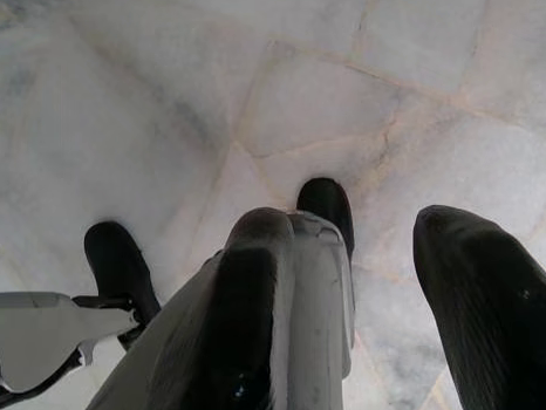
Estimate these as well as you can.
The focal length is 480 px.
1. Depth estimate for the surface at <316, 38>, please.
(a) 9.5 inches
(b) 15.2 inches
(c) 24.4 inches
c
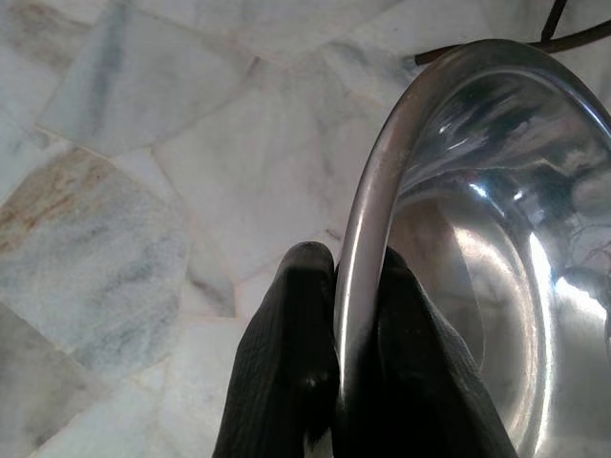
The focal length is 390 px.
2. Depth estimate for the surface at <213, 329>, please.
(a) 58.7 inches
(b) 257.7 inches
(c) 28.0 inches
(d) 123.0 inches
c
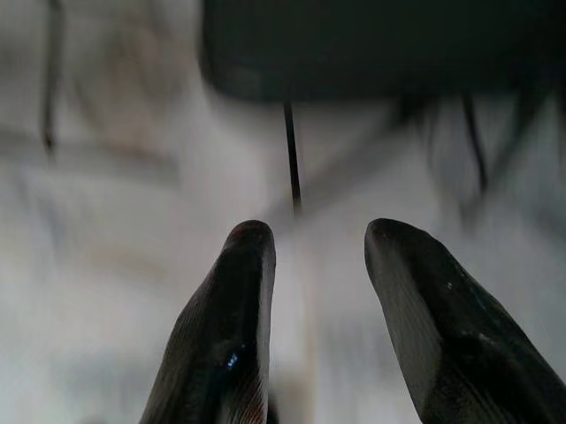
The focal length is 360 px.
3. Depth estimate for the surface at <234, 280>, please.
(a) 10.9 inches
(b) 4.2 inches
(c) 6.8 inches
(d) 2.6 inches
d
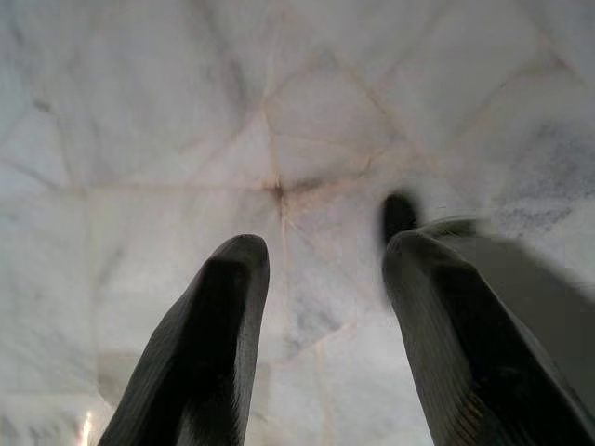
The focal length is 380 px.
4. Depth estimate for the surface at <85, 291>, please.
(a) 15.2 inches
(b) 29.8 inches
b
